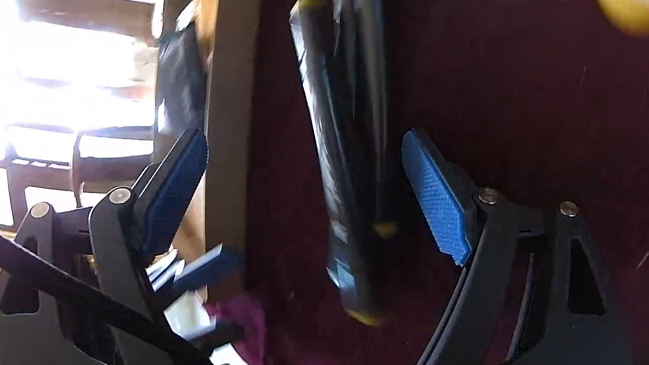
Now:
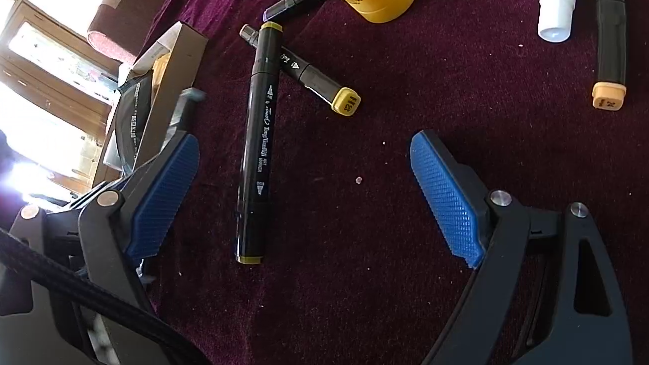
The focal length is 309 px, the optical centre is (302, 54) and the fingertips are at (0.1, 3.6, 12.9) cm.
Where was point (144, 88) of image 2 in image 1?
[189, 47]
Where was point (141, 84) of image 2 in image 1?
[184, 42]
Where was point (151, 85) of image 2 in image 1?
[197, 40]
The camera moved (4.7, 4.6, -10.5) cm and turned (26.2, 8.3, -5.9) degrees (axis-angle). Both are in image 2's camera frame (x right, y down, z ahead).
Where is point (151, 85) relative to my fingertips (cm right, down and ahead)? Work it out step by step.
In image 1: (197, 40)
Lens distortion: noticeable, but triangulation still works here
Without the rotation = (197, 40) rotated by (-26.2, -8.3, 5.9) degrees = (126, 177)
Shift in y = 177 − 85 = 92 px
Pixels from centre = 177 − 54 = 123 px
Depth = (focal length × move down − pixels from centre × move ahead) / shift = (309 × 4.6 − 123 × (-10.5)) / 92 = (1421.4 − (-1291.5)) / 92 = 2712.9 / 92 = 29.5 cm
Right of the camera ≈ -15.8 cm
Down from the camera ≈ 3.2 cm
Offset = (right, down, depth) − fingertips = (-15.8, 3.2, 29.5) − (0.1, 3.6, 12.9) = (-15.9, -0.4, 16.6) cm
Would closing now pinch that exact spot? no
